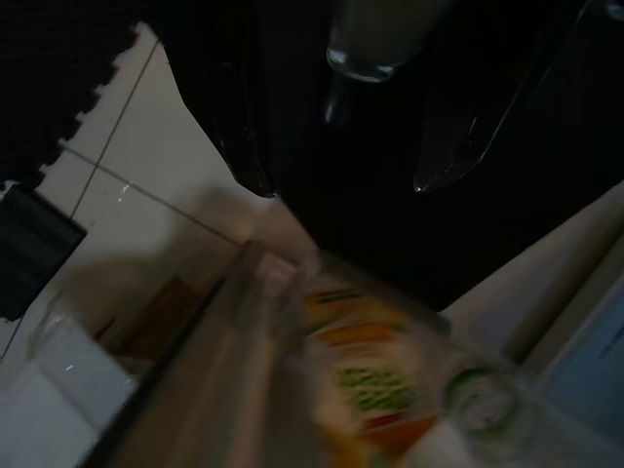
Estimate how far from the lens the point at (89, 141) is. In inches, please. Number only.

24.8

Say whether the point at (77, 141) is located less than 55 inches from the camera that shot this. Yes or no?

Yes

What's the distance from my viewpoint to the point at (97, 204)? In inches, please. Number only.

25.5

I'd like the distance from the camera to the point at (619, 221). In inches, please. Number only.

27.6

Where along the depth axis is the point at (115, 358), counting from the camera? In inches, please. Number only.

13.4

